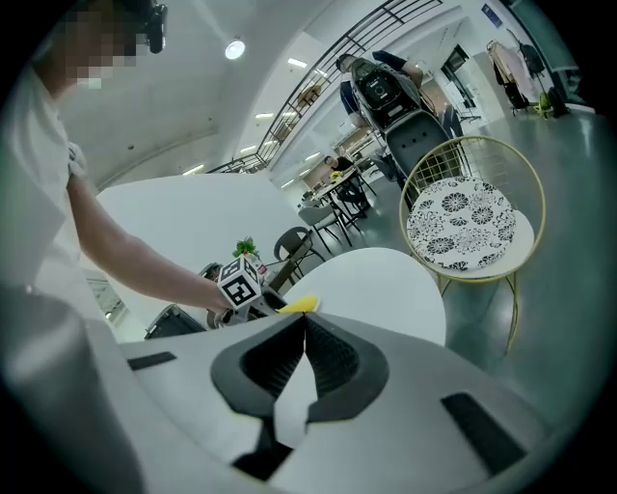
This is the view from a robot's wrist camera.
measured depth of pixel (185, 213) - 2.15 m
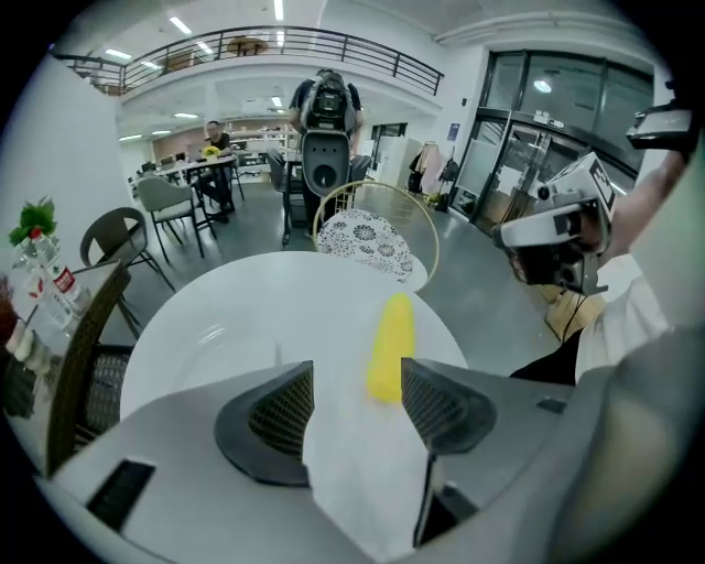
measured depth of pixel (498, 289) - 1.78 m
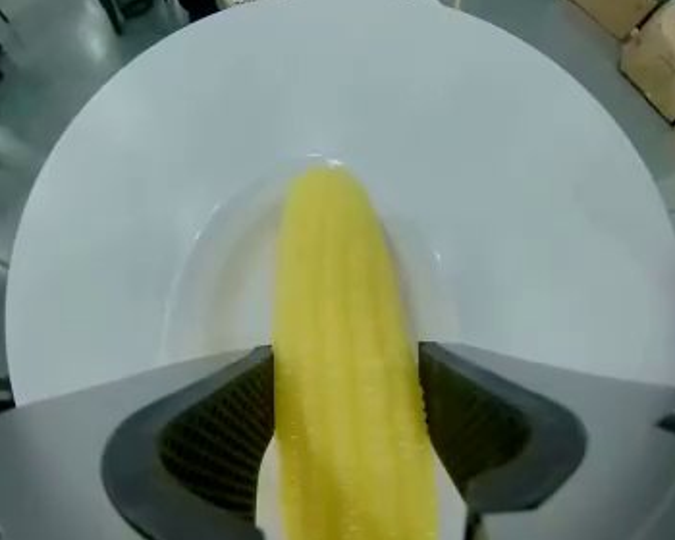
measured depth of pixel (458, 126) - 0.19 m
